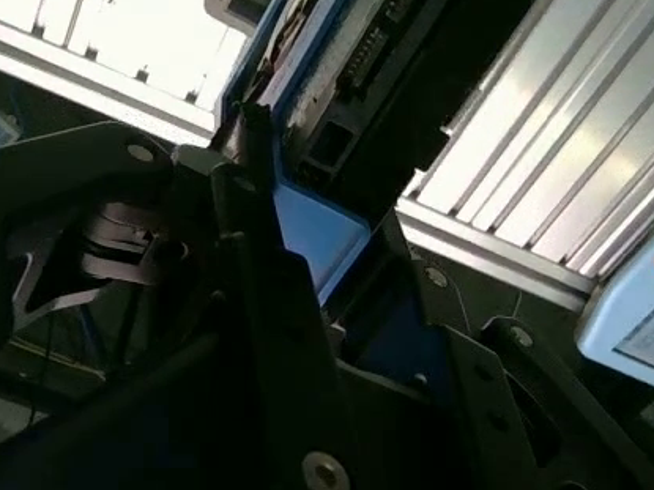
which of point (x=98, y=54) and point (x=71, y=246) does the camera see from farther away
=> point (x=98, y=54)
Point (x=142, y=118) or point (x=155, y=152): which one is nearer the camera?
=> point (x=155, y=152)
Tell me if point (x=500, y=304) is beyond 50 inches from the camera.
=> yes
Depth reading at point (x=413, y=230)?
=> 21.7 inches
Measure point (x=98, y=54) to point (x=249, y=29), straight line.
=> 4.5 inches
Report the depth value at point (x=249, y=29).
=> 17.1 inches
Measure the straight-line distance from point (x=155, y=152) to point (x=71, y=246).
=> 0.9 inches
